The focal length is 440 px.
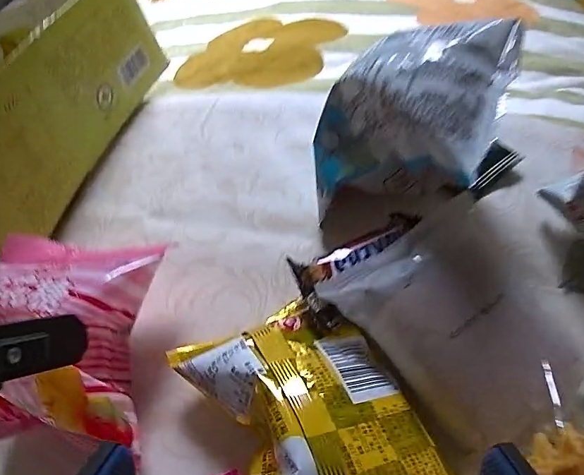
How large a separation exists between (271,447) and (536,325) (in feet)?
0.378

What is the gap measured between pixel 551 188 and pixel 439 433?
140mm

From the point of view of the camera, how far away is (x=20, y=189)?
0.247m

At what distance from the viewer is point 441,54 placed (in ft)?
0.585

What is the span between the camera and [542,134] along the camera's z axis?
0.251 metres

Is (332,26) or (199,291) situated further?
(332,26)

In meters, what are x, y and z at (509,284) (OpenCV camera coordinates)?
(0.090, 0.016, 0.163)

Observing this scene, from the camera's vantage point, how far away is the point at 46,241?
0.704 ft

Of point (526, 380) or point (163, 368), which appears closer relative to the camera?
point (526, 380)

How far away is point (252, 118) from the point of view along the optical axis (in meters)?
0.311

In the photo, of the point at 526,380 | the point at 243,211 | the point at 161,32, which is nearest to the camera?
the point at 526,380

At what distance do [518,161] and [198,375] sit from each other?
8.35 inches

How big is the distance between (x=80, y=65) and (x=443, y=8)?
2.248 feet

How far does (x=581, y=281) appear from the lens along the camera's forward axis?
0.187 meters

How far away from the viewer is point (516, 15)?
2.179 feet

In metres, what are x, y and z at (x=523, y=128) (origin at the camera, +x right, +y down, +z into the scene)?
(0.152, -0.081, 0.256)

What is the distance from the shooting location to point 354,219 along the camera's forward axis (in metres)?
0.236

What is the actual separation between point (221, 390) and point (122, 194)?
18.5 centimetres

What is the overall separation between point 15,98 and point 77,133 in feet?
0.213

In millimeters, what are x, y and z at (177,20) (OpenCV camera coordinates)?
(-262, -517, 896)

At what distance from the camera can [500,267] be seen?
0.168m

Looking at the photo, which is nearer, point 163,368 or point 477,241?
point 477,241

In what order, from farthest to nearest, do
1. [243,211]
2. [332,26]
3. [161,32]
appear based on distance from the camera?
1. [161,32]
2. [332,26]
3. [243,211]
